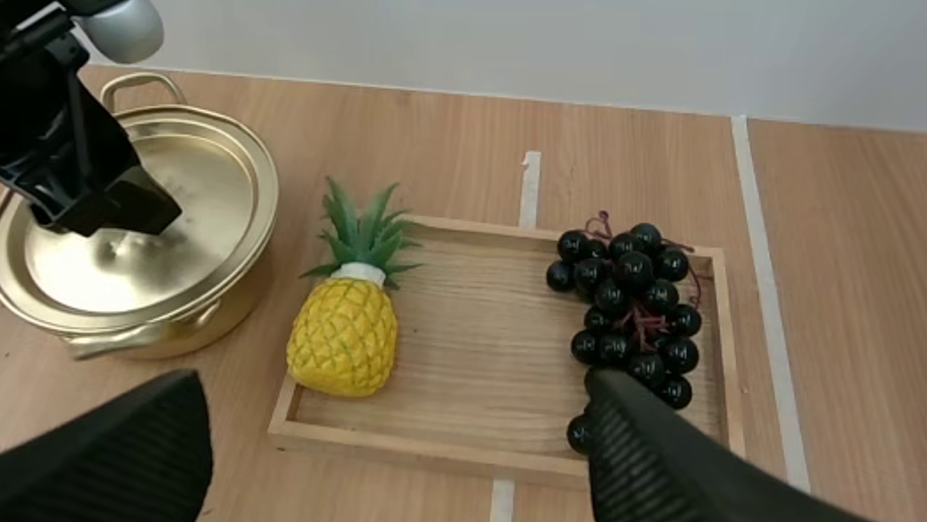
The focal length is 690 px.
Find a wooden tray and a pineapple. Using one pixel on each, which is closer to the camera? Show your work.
Wooden tray: at (480, 399), depth ≈ 40.6 cm
Pineapple: at (342, 340), depth ≈ 36.7 cm
Depths: 36.7 < 40.6
Closer: pineapple
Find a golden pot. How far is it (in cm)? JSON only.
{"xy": [138, 296], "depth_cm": 37.7}
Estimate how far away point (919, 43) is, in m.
0.485
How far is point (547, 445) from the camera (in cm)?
39.0
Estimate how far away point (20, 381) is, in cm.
42.1
